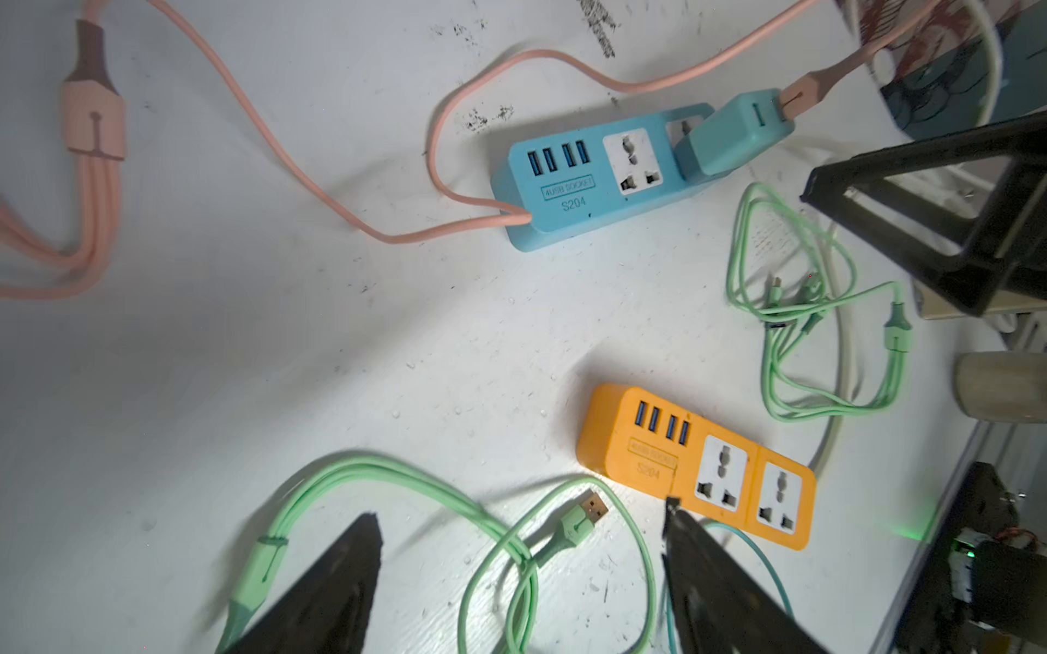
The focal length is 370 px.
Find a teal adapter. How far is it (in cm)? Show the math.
Location: (587, 178)
Edges: (507, 202), (780, 109)
Apparent size = √((780 - 507)² + (202 - 109)²) = 288 px
True size ≈ 15.2 cm
Distance from the camera = focal length × true size / apparent size = 370 × 15.2 / 288 = 19.5 cm
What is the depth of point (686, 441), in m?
0.21
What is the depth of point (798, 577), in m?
0.27
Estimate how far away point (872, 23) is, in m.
0.41
